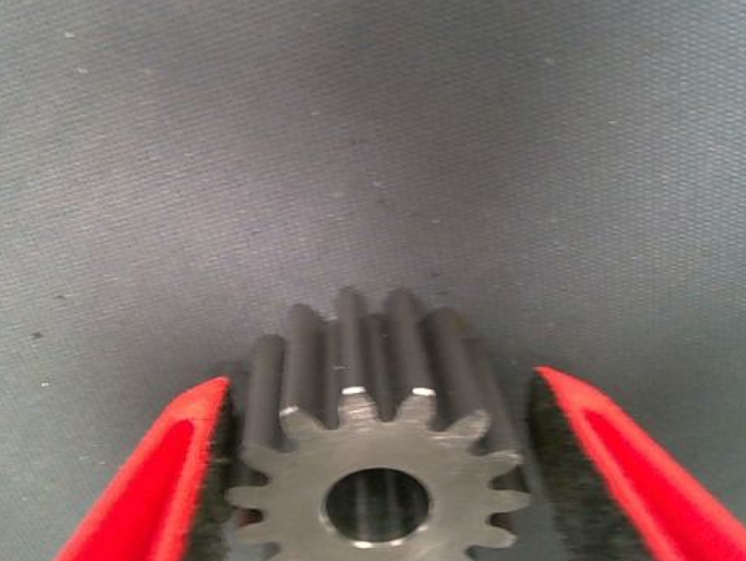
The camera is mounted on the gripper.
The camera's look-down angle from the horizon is 60 degrees.
